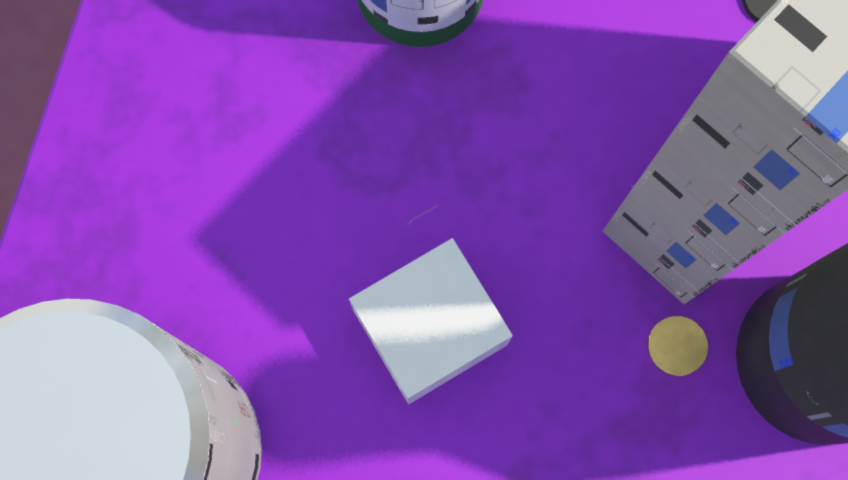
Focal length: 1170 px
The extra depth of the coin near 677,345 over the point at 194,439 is 0.113 m.
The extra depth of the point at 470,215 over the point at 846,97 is 0.176 m.
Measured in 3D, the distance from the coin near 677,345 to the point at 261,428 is 0.148 m.
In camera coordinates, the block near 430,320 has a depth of 0.386 m.
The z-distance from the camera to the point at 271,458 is 0.402 m.
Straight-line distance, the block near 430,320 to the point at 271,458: 0.075 m.
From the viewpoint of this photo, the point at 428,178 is 0.423 m away.
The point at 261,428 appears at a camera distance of 0.404 m.
